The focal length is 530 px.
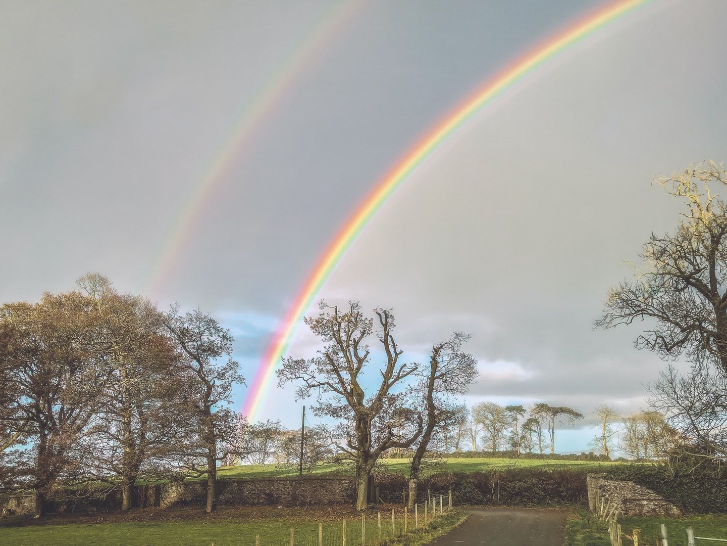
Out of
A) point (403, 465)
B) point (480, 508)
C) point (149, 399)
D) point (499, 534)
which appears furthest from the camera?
point (403, 465)

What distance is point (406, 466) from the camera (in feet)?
157

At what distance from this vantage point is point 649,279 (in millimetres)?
27138

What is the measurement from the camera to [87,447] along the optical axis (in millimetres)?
29445

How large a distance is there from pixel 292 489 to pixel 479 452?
42933 mm

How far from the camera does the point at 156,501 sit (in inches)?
1480

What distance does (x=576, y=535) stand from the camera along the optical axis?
2259 cm

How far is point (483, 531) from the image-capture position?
23900mm

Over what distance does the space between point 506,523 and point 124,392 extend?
22583 millimetres

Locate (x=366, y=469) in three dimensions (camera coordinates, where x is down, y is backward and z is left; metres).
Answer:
(11.93, -32.47, -0.08)

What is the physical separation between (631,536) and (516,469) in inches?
949

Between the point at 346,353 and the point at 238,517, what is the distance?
11692mm

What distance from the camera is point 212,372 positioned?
34.7 meters

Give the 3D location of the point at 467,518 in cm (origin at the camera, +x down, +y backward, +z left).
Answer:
(1318, -2918, -550)

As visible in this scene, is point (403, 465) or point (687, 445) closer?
point (687, 445)

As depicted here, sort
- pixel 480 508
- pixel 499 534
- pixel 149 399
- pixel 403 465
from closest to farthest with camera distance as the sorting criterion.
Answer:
pixel 499 534, pixel 149 399, pixel 480 508, pixel 403 465

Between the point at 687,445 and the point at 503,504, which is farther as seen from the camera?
the point at 503,504

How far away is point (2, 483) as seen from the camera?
29280 millimetres

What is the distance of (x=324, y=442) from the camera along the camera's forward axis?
32965mm

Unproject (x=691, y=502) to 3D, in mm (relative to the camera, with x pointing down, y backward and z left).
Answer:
(12230, -30037, -17353)

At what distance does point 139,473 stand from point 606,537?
80.8 ft

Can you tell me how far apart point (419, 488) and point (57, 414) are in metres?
26.4
